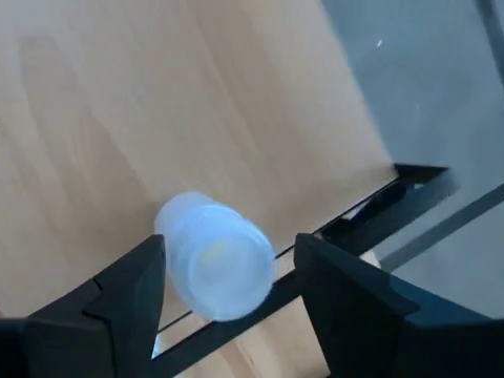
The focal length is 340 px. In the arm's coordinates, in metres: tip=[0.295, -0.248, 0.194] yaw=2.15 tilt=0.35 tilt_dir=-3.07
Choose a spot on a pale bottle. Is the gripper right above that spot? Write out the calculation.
Pale bottle: at (214, 255)
Going straight down, the gripper lands at: (236, 247)
Gap right in the image ≈ -0.009 m
Gap up in the image ≈ 0.000 m
Image right, in the arm's axes = (cos(yaw), sin(yaw)) = (cos(2.15), sin(2.15)) = (-0.547, 0.837)
Image up, in the arm's axes = (-sin(yaw), cos(yaw)) = (-0.837, -0.547)
Move = gap right × image right + gap up × image up = -0.009 × (-0.547, 0.837) + 0.000 × (-0.837, -0.547) = (0.005, -0.008) m
Goal = tip + move = (0.295, -0.248) + (0.005, -0.008) = (0.300, -0.256) m
Distance to move = √(0.005² + (-0.008)²) = 0.009 m
Lined up (within 0.02 m)? 0.009 < 0.02, so yes
